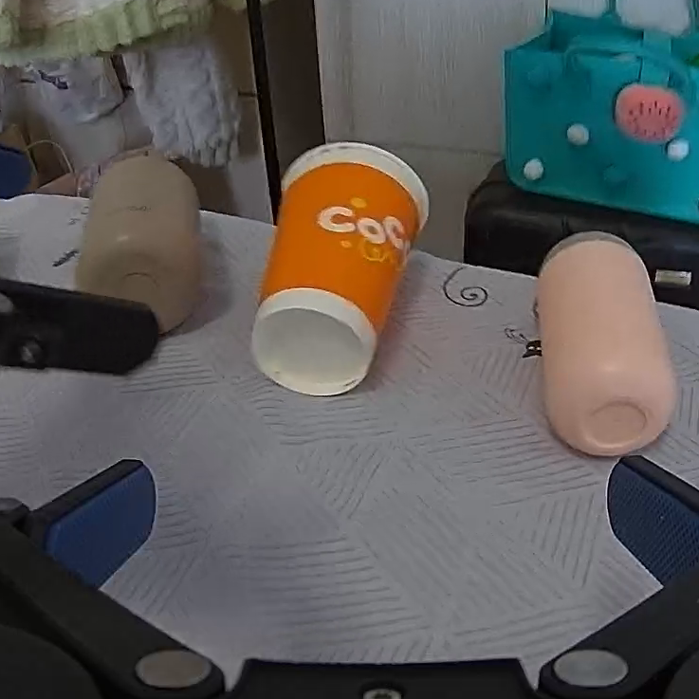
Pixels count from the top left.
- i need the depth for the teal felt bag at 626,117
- About 73.7 centimetres
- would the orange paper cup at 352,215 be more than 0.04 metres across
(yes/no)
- Yes
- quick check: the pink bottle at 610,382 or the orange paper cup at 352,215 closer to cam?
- The pink bottle
